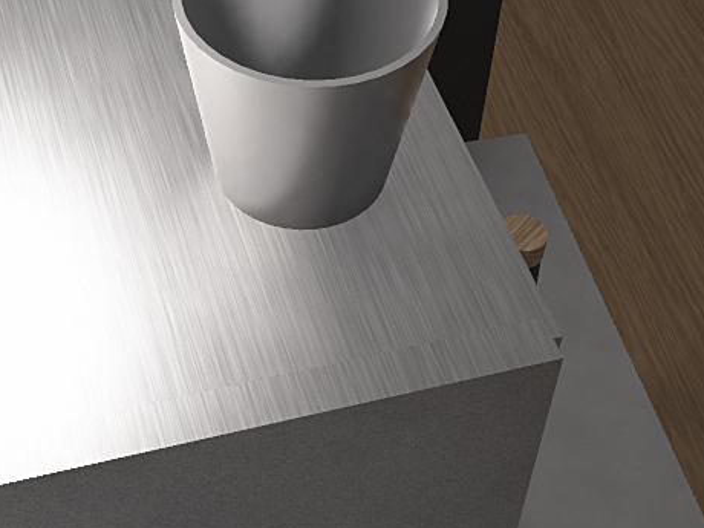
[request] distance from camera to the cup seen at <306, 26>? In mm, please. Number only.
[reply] 559
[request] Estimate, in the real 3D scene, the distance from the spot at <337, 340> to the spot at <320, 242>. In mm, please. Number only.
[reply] 43
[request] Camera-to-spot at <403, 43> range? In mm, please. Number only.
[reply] 539
